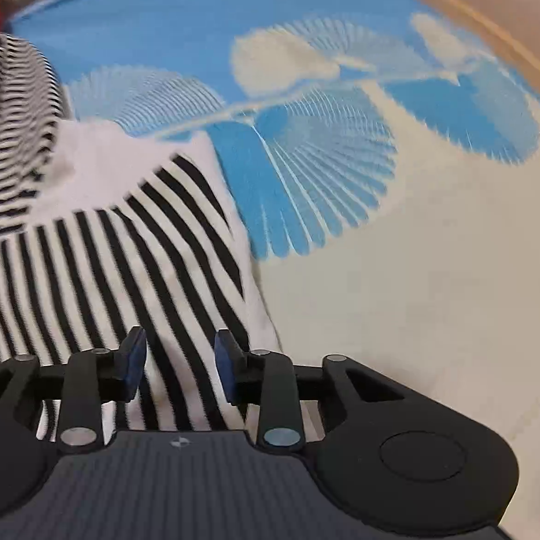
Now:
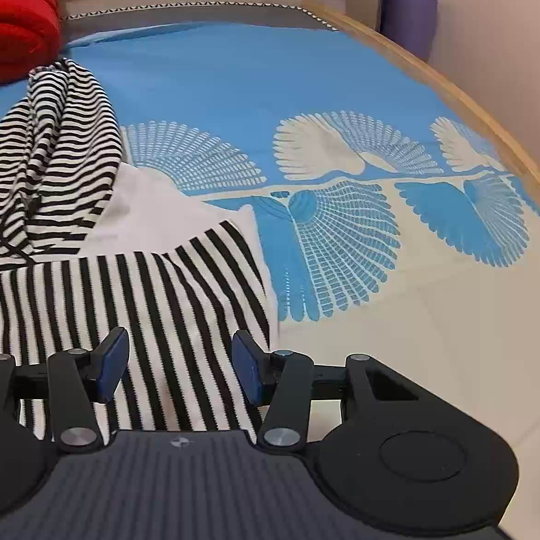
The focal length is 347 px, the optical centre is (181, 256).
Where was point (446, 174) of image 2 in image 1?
[435, 68]
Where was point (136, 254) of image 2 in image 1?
[77, 215]
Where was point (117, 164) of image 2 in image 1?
[55, 123]
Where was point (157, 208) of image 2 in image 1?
[103, 159]
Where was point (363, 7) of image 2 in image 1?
out of view
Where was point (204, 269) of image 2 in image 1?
[159, 215]
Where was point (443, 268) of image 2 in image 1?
[452, 171]
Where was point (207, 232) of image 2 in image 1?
[158, 173]
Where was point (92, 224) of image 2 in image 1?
[35, 193]
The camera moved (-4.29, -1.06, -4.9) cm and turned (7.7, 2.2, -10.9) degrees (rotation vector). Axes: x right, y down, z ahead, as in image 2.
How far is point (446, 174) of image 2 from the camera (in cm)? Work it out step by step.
Match in image 1: (435, 68)
Lens distortion: too large to triangulate
Depth by eye: about 39.1 cm
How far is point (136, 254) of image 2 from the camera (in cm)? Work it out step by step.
Match in image 1: (77, 215)
Lens distortion: small
With the camera's turn undone = (77, 215) rotated by (-7.7, -2.2, 10.9) degrees = (69, 241)
Disparity in x = 69 - 136 = -67 px
Pixels from centre = 69 - 181 = -112 px
Depth = (focal length * move right - pixels from centre * move ahead) / disparity = (347 * (-4.29) - (-112) * (-4.9)) / (-67) = (-1488.63 - 548.8) / (-67) = -2037.43 / (-67) = 30.4 cm
